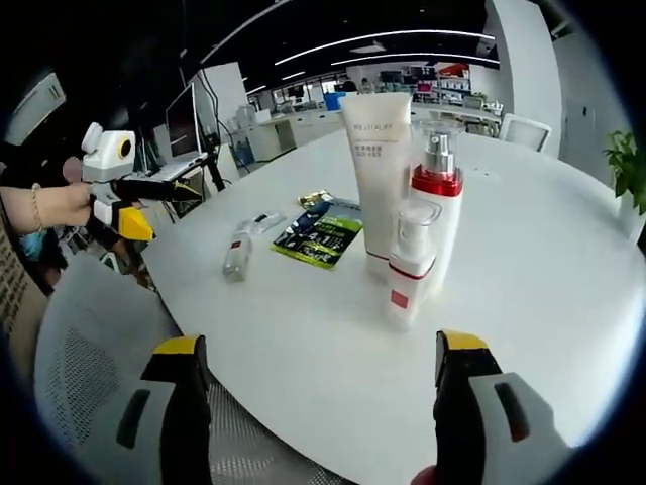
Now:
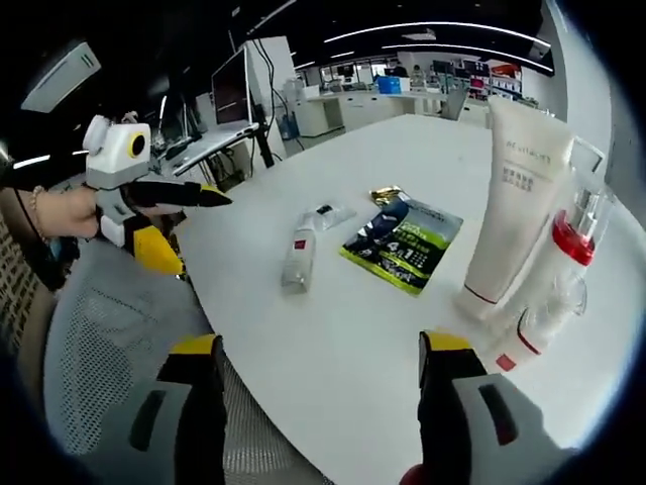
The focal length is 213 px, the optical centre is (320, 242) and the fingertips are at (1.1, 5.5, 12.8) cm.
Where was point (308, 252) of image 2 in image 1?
[243, 249]
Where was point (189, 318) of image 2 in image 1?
[159, 325]
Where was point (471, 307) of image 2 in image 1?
[381, 270]
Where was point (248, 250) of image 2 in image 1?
[201, 257]
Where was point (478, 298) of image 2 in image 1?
[379, 259]
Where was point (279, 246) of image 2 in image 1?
[223, 250]
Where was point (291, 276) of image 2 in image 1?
[226, 267]
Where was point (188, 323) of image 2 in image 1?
[158, 329]
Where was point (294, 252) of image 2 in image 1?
[231, 250]
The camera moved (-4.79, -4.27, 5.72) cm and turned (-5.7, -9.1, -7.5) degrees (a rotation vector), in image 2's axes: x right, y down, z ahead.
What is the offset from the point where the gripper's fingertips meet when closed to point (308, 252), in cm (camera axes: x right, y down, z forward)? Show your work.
Match in image 1: (243, 249)
Lens distortion: small
With the camera's turn undone = (243, 249) rotated by (5.7, 9.1, 7.5) degrees = (280, 220)
Parallax in y = 220 - 252 = -32 px
Pixels from centre = 220 - 242 = -22 px
Depth = (focal length * move down - pixels from centre * move ahead) / parallax = (213 * (-4.27) - (-22) * 5.72) / (-32) = (-909.51 - (-125.84)) / (-32) = -783.67 / (-32) = 24.5 cm
Right of the camera = (x - centre x) * depth / focal length = (308 - 320) * 24.5 / 213 = -1.4 cm
Down from the camera = (y - centre y) * depth / focal length = (252 - 242) * 24.5 / 213 = 1.2 cm
From the fingertips = (right, down, depth) - fingertips = (-1.4, 1.2, 24.5) - (1.1, 5.5, 12.8) = (-2.5, -4.3, 11.7) cm
Is that point where the fingertips would close? no
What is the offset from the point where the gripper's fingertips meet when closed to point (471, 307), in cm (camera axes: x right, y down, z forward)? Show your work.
Match in image 1: (381, 270)
Lens distortion: too large to triangulate
Estimated depth: about 15.9 cm
Right of the camera: about 14.4 cm
Down from the camera: about 6.3 cm
From the fingertips = (right, down, depth) - fingertips = (14.4, 6.3, 15.9) - (1.1, 5.5, 12.8) = (13.3, 0.8, 3.1) cm
Is that point where the fingertips would close? no
